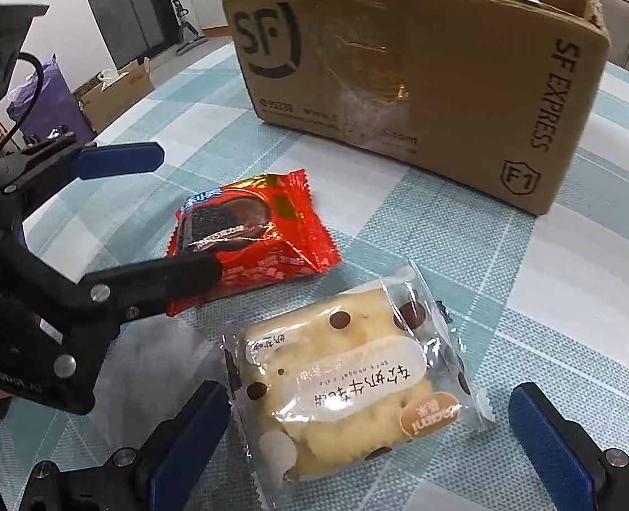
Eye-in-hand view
Q: Which is closest to the camera between the surface at (449, 225) and the surface at (200, 120)?
A: the surface at (449, 225)
Q: Is the surface at (365, 25) less than 0.3m away from where the picture was taken?
A: yes
Q: In terms of distance to the camera, which is greater: the surface at (510, 392) or the surface at (255, 222)?
A: the surface at (255, 222)
Q: Which one is closer to the lens, the surface at (313, 25) or the surface at (130, 93), in this image?
A: the surface at (313, 25)
Q: The surface at (313, 25) and the surface at (510, 392): distance?
A: 0.190m
